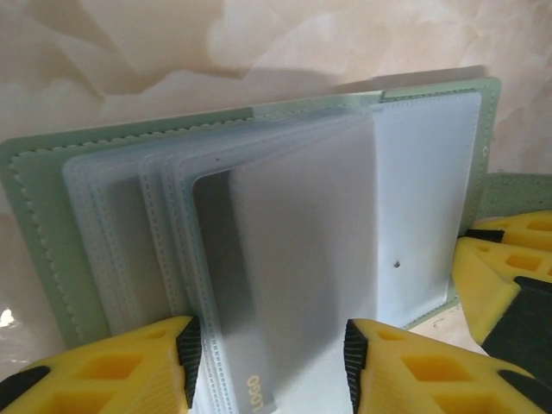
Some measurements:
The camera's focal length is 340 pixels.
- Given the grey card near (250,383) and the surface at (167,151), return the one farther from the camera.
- the grey card near (250,383)
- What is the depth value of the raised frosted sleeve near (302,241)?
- ~101 millimetres
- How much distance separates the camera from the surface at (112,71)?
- ~76 millimetres
